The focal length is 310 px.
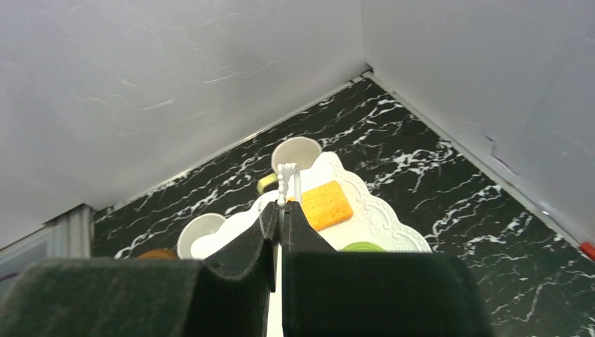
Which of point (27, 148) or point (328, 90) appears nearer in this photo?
point (27, 148)

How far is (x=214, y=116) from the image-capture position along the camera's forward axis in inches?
26.53

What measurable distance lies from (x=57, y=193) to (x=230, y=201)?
14.51 inches

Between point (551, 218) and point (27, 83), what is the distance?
83.8 cm

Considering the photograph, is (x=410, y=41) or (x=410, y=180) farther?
(x=410, y=41)

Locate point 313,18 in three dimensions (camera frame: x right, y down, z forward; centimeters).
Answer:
(3.1, -31.5, 62.5)

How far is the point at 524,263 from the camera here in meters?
0.428

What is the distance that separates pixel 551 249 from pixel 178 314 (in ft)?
1.829

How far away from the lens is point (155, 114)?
607 mm

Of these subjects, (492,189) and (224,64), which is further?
(224,64)

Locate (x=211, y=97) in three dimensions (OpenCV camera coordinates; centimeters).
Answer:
(-18.2, -15.5, 64.0)

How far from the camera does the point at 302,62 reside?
68.3 centimetres

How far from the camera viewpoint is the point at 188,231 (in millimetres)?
479

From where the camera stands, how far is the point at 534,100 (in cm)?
41.8

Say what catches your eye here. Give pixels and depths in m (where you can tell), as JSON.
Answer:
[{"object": "orange biscuit", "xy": [321, 203], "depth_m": 0.250}, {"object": "thin looped handle", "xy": [287, 175]}]

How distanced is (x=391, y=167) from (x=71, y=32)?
1.862ft

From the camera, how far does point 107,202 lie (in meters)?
0.697

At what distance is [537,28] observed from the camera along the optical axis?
1.224 feet
